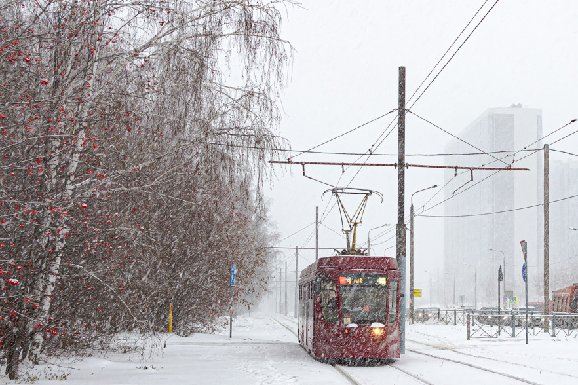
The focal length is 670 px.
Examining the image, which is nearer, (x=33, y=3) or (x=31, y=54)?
(x=31, y=54)

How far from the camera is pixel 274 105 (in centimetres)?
1170

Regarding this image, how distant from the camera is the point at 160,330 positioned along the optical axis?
2126 cm

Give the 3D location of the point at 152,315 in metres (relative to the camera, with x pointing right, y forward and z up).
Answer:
(-3.82, 19.42, -3.46)

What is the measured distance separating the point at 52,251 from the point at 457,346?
16.0 metres

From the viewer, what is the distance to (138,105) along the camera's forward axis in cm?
1161

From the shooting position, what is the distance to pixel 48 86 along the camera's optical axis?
964 cm

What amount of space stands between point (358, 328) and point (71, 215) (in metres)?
7.83

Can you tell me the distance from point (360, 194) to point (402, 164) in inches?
79.0

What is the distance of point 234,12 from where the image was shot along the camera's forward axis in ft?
36.9

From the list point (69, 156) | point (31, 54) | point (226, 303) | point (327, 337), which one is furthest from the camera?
point (226, 303)

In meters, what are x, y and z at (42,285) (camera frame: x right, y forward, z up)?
(-3.62, 10.34, -1.38)

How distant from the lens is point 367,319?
15458 millimetres

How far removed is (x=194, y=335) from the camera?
2694 centimetres

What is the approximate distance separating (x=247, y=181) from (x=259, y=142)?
2.72 ft

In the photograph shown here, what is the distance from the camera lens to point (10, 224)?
9615 mm

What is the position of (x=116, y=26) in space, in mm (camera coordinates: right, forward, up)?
(-2894, 11646, 2807)

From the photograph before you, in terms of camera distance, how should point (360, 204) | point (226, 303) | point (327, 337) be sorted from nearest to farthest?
point (327, 337), point (360, 204), point (226, 303)

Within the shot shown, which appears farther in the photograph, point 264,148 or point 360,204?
point 360,204

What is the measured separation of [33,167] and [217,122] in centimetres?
493

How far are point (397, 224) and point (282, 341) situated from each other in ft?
23.5

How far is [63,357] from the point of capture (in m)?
14.0

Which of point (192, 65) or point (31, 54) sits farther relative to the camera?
point (192, 65)
